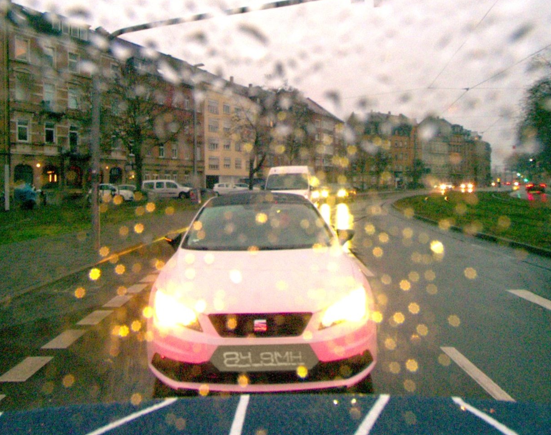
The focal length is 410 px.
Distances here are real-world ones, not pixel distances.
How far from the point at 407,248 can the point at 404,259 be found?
128cm

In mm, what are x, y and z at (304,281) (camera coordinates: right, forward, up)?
(216, 3376, -507)

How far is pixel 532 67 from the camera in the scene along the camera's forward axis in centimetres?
4683

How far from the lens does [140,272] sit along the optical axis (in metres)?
8.15

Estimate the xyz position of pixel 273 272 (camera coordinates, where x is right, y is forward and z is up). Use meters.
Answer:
(-0.04, 3.54, -0.46)

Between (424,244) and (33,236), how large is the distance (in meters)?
11.2

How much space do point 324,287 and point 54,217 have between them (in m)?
18.4

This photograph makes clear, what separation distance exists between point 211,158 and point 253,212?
55401 millimetres

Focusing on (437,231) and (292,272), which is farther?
(437,231)

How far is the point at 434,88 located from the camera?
19.3m

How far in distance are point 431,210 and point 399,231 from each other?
8101mm

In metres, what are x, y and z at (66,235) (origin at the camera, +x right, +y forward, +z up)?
(-6.73, 12.78, -0.54)

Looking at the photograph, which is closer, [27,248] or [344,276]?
[344,276]

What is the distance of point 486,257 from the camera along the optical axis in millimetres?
9010

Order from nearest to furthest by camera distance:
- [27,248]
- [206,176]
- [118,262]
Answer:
1. [118,262]
2. [27,248]
3. [206,176]

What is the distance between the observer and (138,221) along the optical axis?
17555 millimetres

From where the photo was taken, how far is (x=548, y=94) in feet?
158

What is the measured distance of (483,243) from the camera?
10.8 meters

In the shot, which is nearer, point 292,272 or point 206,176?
point 292,272

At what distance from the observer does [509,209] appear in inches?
838

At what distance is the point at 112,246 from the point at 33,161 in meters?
31.6

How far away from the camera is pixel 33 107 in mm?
35725

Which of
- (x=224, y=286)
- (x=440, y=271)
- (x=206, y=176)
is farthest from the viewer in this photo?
(x=206, y=176)
